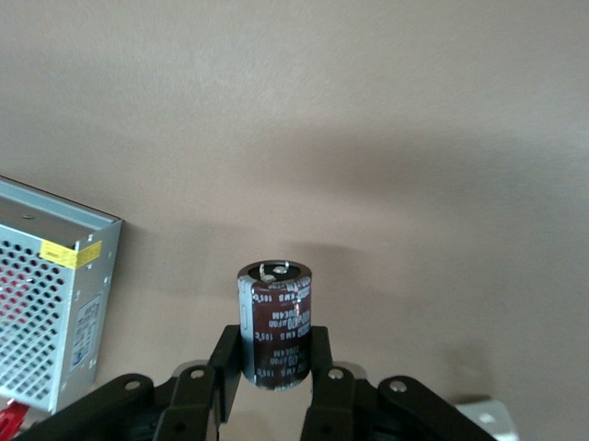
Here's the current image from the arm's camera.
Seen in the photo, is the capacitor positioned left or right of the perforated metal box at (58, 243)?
right

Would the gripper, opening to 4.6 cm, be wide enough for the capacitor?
yes

